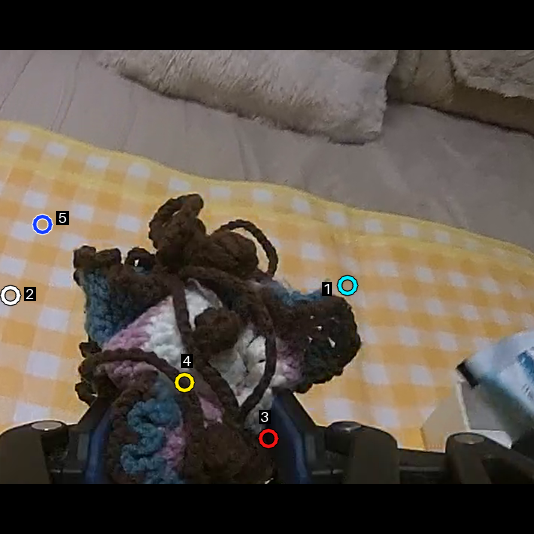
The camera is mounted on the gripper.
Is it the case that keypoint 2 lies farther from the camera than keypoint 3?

yes

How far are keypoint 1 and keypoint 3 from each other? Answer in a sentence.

Measured in 3D, the distance from keypoint 1 to keypoint 3 is 34.9 cm.

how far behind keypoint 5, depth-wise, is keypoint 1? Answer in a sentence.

Keypoint 1 sits deeper in the scene than keypoint 5, by 6.8 cm.

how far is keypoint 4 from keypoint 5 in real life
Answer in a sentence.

The Euclidean distance from keypoint 5 to keypoint 4 measures 32.2 cm.

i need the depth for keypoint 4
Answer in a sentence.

From the lens, keypoint 4 is about 12.5 cm away.

